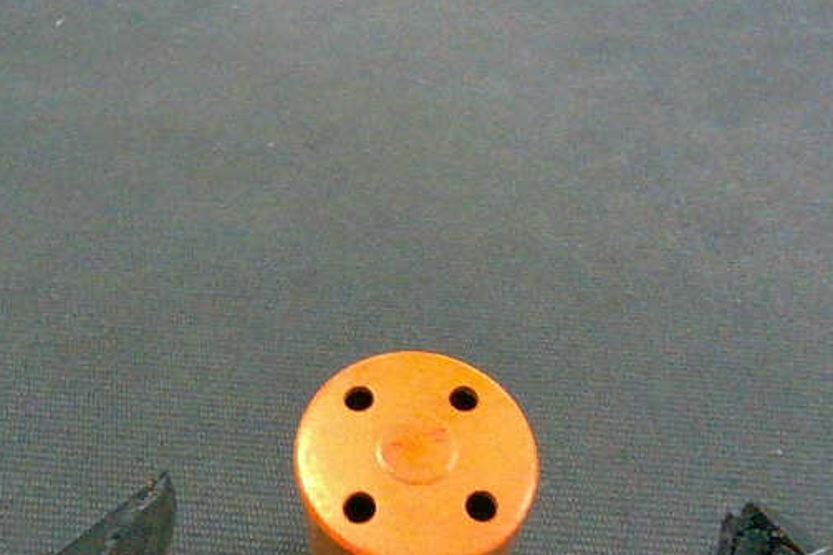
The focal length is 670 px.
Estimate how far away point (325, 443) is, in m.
0.121
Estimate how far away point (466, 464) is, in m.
0.118
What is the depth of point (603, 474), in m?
0.208
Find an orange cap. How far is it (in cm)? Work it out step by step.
Location: (416, 468)
Endpoints: (309, 525), (536, 482)
Span in pixels = √((536 - 309)² + (525 - 482)²) = 231 px
Actual span ≈ 4.0 cm
Depth = focal length · actual span / span in pixels = 670 · 4.0 / 231 = 11.6 cm
